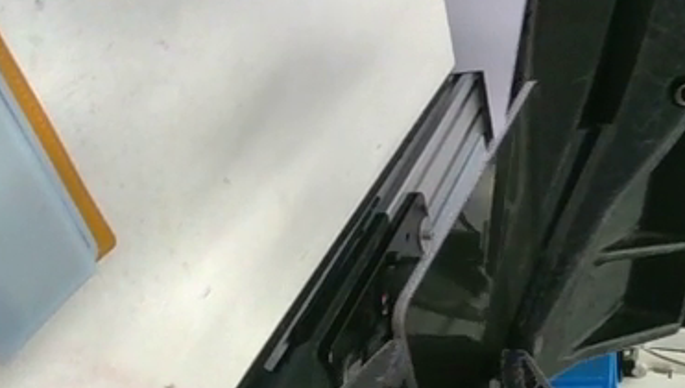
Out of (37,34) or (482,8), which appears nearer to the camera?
(37,34)

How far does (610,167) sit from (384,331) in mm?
413

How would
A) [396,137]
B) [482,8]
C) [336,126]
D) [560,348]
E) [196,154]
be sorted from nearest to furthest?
[560,348] → [196,154] → [336,126] → [396,137] → [482,8]

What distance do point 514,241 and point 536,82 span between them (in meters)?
0.05

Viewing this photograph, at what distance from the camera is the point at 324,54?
1.713 ft

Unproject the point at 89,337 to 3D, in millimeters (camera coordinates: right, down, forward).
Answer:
(-99, 58, 339)

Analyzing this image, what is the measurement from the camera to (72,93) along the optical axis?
0.34m

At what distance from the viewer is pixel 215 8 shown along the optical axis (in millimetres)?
419

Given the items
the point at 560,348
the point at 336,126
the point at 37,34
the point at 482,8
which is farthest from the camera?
the point at 482,8

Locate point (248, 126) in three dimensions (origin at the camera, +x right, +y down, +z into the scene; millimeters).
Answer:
(-47, -35, 444)

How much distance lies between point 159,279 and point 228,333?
60 mm

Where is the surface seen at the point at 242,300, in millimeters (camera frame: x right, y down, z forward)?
(-51, 57, 435)

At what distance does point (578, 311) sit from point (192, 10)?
0.28 m

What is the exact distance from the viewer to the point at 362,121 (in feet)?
1.88

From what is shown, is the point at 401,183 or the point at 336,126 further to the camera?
the point at 401,183

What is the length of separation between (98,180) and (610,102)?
0.740ft

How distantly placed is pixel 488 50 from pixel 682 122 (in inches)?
24.81

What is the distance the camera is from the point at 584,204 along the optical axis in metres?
0.17

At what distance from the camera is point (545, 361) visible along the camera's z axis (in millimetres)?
162

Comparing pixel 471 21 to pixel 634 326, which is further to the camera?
pixel 471 21

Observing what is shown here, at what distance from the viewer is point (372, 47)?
0.59 m

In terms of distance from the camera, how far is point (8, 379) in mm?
302

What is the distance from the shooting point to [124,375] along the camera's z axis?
355 mm
